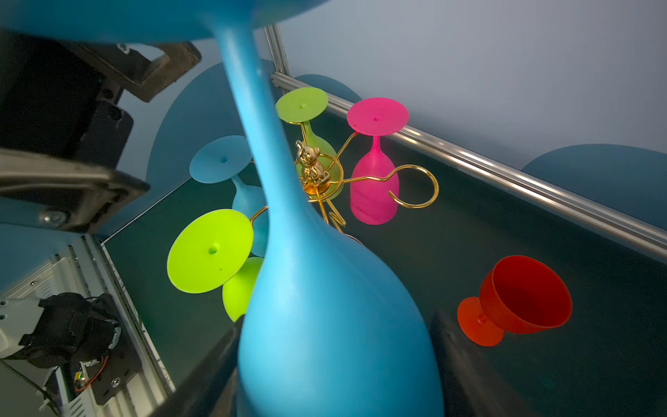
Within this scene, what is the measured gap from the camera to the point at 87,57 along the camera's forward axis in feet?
0.384

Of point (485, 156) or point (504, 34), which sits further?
point (485, 156)

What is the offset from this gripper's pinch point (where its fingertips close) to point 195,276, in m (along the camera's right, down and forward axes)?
(-0.118, 0.018, 0.104)

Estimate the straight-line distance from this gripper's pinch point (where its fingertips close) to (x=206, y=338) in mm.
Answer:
490

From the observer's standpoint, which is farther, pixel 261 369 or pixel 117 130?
pixel 117 130

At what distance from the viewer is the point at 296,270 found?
0.212 feet

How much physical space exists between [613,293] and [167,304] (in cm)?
85.8

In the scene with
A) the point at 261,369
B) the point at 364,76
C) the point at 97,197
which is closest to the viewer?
the point at 261,369

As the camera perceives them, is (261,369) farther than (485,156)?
No

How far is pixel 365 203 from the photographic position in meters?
0.365

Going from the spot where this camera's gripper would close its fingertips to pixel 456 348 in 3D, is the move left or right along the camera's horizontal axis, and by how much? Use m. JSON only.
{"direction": "right", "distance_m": 0.039}

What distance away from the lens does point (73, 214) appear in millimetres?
118

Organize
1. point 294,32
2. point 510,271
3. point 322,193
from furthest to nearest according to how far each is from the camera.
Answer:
point 294,32 → point 510,271 → point 322,193

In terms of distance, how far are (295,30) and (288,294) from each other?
81.7 centimetres

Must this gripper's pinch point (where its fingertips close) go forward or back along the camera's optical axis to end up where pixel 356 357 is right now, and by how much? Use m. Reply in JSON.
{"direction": "back", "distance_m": 0.036}

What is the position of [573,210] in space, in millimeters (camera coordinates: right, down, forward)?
(452, 37, 446)

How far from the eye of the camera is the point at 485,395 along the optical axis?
2.37 inches

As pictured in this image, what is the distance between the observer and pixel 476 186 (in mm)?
582

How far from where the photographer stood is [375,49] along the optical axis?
576 mm

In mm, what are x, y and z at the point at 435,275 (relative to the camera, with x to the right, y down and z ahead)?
(200, 160, 470)

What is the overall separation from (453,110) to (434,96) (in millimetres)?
53

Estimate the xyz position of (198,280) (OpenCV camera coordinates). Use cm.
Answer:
(-11.5, 7.1, 19.6)

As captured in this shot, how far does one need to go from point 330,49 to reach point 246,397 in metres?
0.743

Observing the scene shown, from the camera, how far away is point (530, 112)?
44.0 centimetres

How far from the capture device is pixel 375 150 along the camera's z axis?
33.3 cm

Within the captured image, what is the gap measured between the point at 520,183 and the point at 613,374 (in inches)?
12.10

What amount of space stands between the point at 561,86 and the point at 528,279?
0.303m
